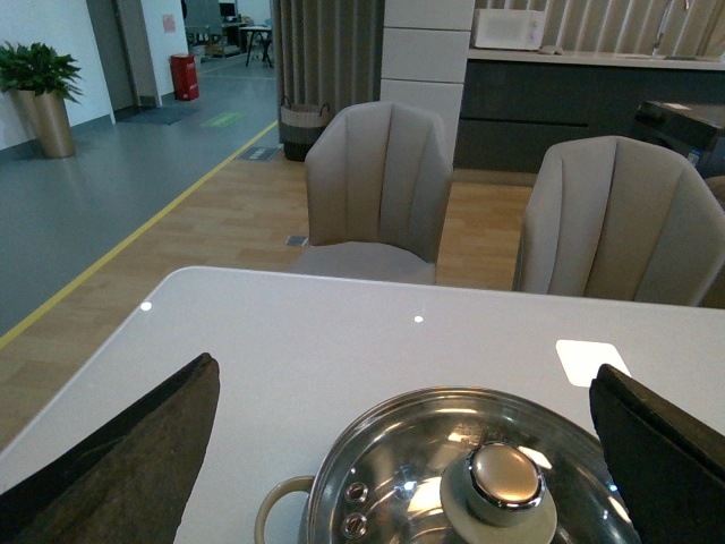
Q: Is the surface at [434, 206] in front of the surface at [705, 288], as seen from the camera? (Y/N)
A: N.
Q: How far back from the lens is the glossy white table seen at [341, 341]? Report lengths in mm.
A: About 677 mm.
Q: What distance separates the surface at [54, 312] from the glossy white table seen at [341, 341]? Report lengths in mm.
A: About 1892 mm.
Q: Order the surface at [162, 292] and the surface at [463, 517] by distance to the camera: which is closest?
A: The surface at [463, 517].
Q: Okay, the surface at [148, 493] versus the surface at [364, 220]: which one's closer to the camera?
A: The surface at [148, 493].
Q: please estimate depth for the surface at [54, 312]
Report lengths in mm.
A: About 2009 mm.
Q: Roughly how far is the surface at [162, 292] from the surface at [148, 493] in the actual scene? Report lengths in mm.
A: About 767 mm.
